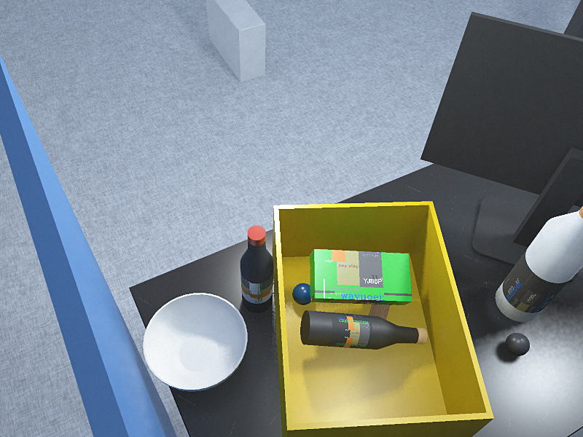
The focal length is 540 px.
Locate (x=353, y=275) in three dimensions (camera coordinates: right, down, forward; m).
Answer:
(0.111, 0.103, 0.969)

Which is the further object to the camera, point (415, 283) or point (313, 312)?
point (415, 283)

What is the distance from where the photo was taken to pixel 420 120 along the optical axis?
257.5 cm

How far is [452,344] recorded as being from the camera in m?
0.905

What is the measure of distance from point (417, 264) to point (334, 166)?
4.368ft

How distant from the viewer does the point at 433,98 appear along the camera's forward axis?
2.674m

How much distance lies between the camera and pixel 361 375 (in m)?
0.977

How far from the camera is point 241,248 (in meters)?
1.132

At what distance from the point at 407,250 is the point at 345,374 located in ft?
0.998

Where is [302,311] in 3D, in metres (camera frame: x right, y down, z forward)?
(0.022, 0.182, 1.048)

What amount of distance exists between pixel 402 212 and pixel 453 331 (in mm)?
241

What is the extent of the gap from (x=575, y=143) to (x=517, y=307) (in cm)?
32.1

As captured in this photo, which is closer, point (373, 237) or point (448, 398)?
point (448, 398)

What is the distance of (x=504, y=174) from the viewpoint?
1.061m

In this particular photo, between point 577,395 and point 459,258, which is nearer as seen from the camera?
point 577,395

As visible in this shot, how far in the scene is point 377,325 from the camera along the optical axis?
0.954 meters

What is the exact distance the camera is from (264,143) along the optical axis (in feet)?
8.003
